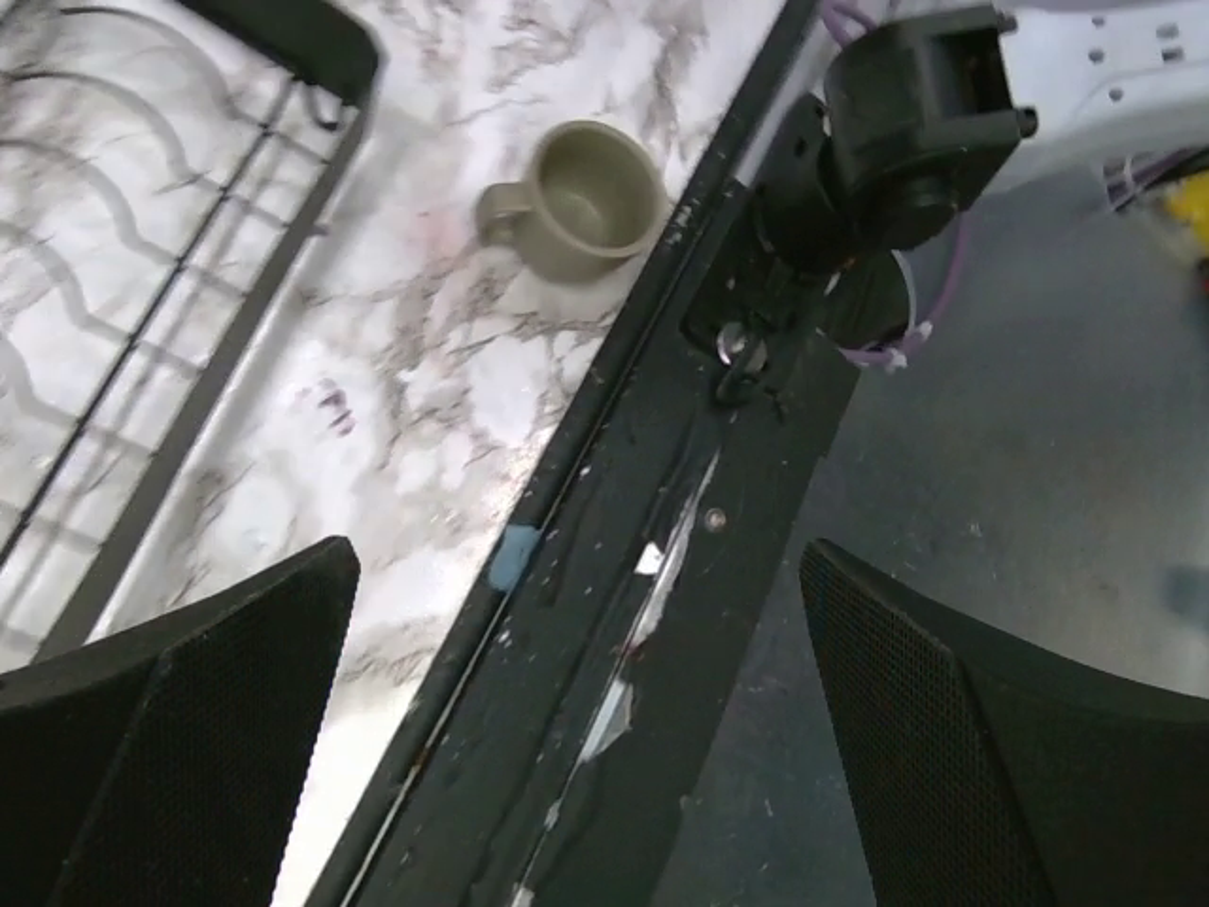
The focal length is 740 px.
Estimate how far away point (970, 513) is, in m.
0.464
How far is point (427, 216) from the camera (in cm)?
35.2
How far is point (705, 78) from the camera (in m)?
0.441
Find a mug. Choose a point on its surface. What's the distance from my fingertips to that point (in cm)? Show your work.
Where the fingertips would meet: at (577, 556), depth ≈ 14.9 cm
Mug: at (586, 208), depth ≈ 37.6 cm
Ahead = object depth - fingertip depth = 37.6 - 14.9 = 22.7 cm
Right of the fingertips ≈ -0.5 cm
Down from the fingertips ≈ -14.8 cm
Straight-line distance = sqrt(ahead^2 + right^2 + down^2) = sqrt(22.7^2 + (-0.5)^2 + (-14.8)^2) = 27.1 cm
